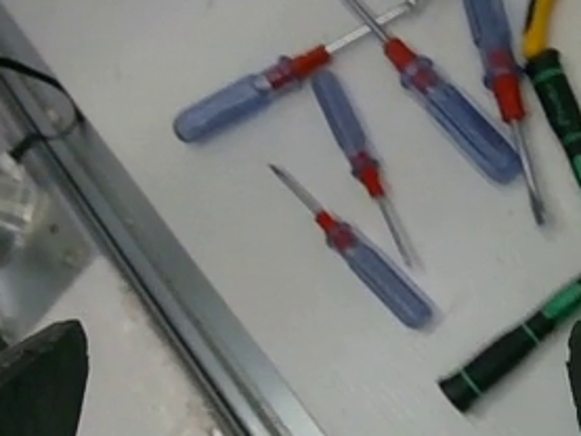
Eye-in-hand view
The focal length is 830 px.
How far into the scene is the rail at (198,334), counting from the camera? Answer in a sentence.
The camera sees the rail at (198,334) at a depth of 466 mm.

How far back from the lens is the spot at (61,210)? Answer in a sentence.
The spot at (61,210) appears at a camera distance of 535 mm.

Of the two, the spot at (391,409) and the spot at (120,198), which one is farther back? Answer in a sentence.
In this photo, of the spot at (391,409) and the spot at (120,198), the more distant one is the spot at (120,198).

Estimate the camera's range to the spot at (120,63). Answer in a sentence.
Along the camera's viewing axis, the spot at (120,63) is 557 mm out.

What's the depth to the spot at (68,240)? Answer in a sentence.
The distance from the camera to the spot at (68,240) is 525 mm.

